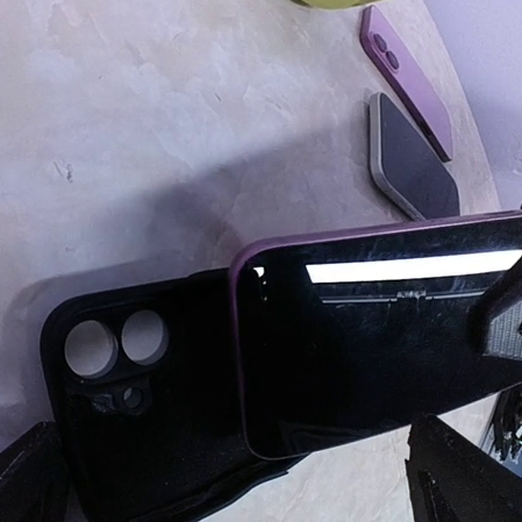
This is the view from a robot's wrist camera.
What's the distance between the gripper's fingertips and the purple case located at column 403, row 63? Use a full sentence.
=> The straight-line distance between the gripper tips and the purple case located at column 403, row 63 is 322 mm.
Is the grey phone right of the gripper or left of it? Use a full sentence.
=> To grasp the grey phone, the jaws have to slide right.
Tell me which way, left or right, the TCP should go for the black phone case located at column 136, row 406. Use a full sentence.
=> With the gripper as reference, the black phone case located at column 136, row 406 sits to the left.
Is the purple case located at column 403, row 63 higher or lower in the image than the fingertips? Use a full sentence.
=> In the image, the purple case located at column 403, row 63 appears higher than the fingertips.
